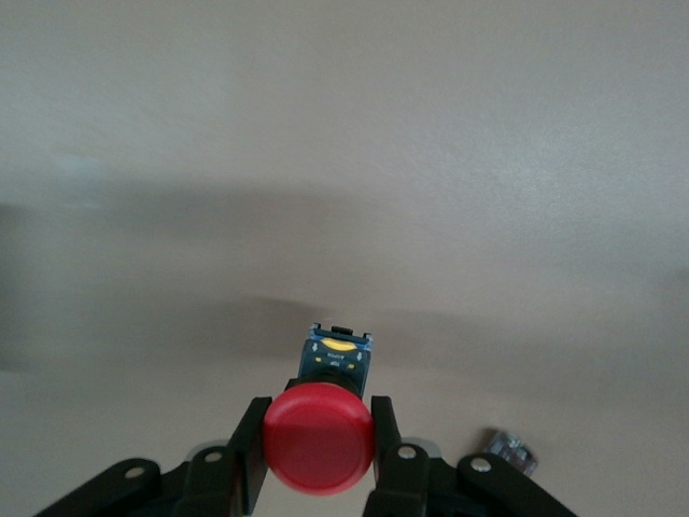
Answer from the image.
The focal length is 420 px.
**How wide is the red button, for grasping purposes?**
~3.6 centimetres

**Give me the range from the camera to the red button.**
~13.3 centimetres

